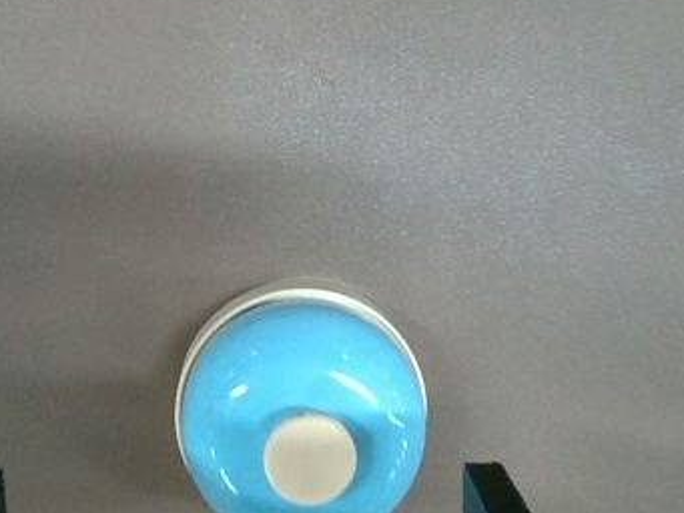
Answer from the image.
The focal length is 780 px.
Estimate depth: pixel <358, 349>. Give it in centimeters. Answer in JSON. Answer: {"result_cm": 17.8}
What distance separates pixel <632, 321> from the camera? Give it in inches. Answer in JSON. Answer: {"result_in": 8.5}
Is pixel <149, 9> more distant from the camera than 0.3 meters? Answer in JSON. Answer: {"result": false}
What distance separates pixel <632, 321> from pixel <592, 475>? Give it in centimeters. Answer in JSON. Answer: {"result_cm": 4.3}
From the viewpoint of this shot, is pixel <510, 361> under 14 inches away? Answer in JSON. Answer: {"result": true}
